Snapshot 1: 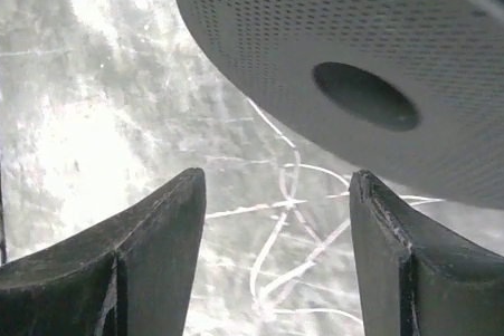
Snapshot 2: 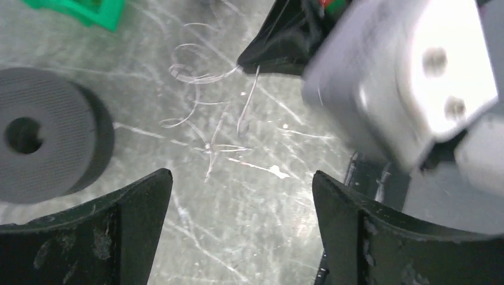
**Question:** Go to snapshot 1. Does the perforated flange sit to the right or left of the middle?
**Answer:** right

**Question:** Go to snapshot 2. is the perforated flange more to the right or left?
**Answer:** left

